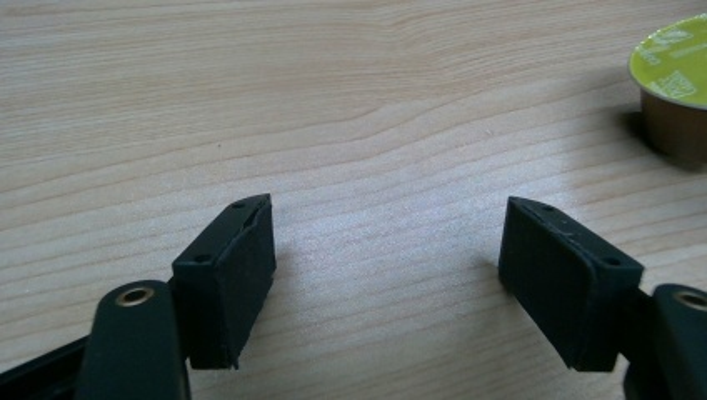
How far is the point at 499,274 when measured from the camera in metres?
0.105

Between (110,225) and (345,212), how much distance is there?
0.074m

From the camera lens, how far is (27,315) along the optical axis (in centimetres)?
9.8

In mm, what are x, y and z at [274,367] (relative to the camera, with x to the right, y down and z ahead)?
(-20, 44, 93)

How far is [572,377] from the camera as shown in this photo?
9.2cm

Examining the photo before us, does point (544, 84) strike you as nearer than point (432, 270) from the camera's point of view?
No

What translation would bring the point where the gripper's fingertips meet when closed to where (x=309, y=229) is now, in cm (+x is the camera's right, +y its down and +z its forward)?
(-2.4, 0.3, 0.0)

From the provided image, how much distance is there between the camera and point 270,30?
15.9 cm

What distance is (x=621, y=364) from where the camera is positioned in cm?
8.5

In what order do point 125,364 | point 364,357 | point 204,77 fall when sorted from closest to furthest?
point 125,364
point 364,357
point 204,77

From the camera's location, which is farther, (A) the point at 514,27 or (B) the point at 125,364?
(A) the point at 514,27

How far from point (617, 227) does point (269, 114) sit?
12.4 cm

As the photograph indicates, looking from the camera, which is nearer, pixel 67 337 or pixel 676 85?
pixel 67 337

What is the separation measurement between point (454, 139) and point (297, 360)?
0.090 meters

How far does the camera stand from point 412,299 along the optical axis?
0.336ft

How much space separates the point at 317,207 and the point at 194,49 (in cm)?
9.4

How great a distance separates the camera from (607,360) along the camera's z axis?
2.54 inches

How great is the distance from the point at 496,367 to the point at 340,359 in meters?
0.040

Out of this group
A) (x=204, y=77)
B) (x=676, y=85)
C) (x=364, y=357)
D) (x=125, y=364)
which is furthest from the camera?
(x=204, y=77)

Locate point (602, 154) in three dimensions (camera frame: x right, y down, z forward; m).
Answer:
(0.090, -0.016, 0.128)

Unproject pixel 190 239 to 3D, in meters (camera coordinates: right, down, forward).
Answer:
(-0.049, 0.012, 0.111)

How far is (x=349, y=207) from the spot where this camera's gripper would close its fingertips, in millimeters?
13

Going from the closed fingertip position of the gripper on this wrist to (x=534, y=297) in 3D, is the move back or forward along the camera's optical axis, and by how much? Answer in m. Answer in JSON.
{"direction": "back", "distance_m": 0.036}

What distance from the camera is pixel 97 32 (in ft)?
0.518

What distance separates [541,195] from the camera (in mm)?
119

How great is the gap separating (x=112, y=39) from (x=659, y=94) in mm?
209

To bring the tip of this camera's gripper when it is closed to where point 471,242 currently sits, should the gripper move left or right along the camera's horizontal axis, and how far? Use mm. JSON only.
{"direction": "right", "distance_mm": 26}
